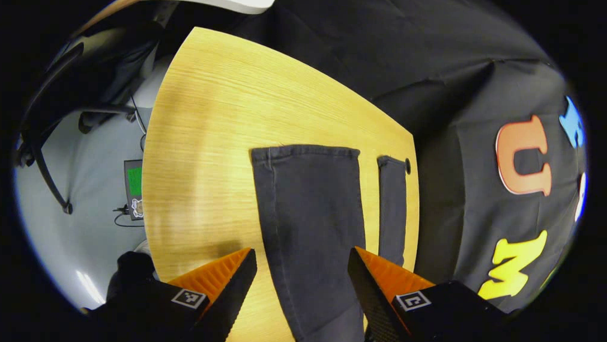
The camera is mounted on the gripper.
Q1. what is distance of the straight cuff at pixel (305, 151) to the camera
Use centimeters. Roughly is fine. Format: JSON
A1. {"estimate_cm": 23}

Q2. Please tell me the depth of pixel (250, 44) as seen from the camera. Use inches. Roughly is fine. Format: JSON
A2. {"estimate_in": 7}

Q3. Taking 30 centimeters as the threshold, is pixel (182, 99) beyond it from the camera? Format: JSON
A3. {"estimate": false}

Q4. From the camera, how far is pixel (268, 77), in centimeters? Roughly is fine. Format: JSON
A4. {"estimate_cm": 20}

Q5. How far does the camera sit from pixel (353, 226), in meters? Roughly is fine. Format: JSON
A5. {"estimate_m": 0.29}

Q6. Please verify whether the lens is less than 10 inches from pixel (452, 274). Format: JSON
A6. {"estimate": false}

